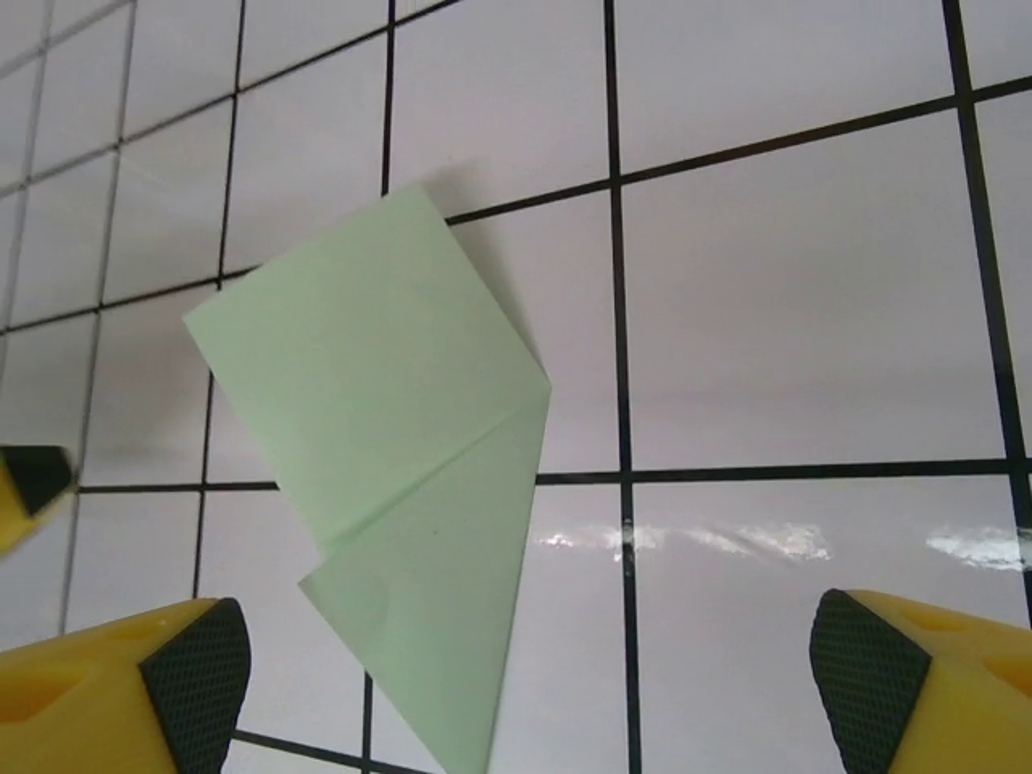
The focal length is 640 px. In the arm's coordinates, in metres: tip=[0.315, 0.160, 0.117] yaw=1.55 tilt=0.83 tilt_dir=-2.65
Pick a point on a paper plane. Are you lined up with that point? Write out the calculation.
Paper plane: pixel (395, 486)
Going straight down, the gripper lands at: (703, 586)
Offset right in the image ~ -0.098 m
Offset up in the image ~ 0.033 m
Image right, in the arm's axes = (cos(yaw), sin(yaw)) = (cos(1.55), sin(1.55)) = (0.021, 1.000)
Image up, in the arm's axes = (-sin(yaw), cos(yaw)) = (-1.000, 0.021)
Move = offset right * image right + offset up * image up = -0.098 * (0.021, 1.000) + 0.033 * (-1.000, 0.021) = (-0.035, -0.097) m
New position = tip + move = (0.315, 0.160) + (-0.035, -0.097) = (0.280, 0.063) m
Distance to move = sqrt((-0.035)**2 + (-0.097)**2) = 0.103 m
Lined up (within 0.02 m)? 0.103 >= 0.02, so no
